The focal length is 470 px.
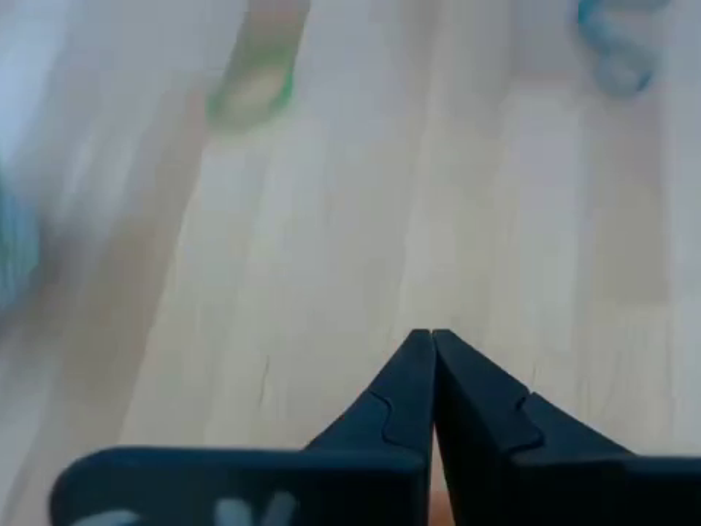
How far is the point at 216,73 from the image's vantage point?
0.330 meters

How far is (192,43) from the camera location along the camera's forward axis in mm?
344

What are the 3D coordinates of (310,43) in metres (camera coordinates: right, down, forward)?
(-0.027, -0.151, 0.326)

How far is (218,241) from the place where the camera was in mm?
288

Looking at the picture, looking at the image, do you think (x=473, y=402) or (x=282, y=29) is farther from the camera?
(x=282, y=29)

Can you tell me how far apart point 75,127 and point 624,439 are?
38.6cm

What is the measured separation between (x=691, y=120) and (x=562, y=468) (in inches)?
11.88

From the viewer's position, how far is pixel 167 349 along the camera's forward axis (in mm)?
271

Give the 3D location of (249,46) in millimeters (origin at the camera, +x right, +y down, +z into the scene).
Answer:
(-71, -152, 334)

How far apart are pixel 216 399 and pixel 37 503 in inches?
4.27

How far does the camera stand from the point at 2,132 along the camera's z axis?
34.4cm

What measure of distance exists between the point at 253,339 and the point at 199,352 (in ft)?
0.104

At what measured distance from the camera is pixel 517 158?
27.4 centimetres

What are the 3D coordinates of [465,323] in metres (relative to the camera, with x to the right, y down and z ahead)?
(0.061, 0.032, 0.249)

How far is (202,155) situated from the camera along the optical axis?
1.019 feet

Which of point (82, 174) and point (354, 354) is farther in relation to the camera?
point (82, 174)

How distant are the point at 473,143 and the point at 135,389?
24.1 centimetres

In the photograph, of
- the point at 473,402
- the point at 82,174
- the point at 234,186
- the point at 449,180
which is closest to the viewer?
the point at 473,402

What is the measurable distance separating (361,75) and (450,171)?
3.64 inches

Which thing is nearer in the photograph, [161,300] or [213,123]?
[161,300]

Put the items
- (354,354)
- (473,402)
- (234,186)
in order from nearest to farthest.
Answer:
(473,402), (354,354), (234,186)

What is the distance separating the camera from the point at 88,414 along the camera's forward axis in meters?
0.267

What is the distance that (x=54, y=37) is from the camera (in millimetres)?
367
